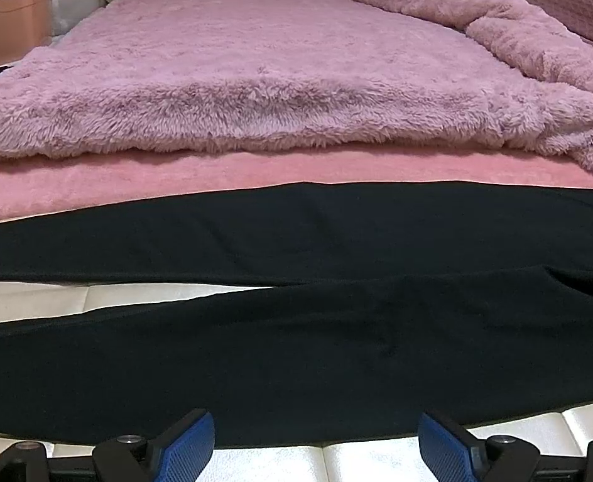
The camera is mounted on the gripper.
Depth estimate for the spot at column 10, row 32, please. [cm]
Roughly 154.1 centimetres from the viewpoint.
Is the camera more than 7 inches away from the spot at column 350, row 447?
Yep.
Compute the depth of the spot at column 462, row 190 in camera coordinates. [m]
Around 0.568 metres.
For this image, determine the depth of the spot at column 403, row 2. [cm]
The camera is 163.4 centimetres from the spot at column 403, row 2.
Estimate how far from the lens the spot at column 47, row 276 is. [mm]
Roughly 435 millimetres.
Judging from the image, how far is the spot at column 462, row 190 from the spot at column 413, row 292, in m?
0.226 metres or so.
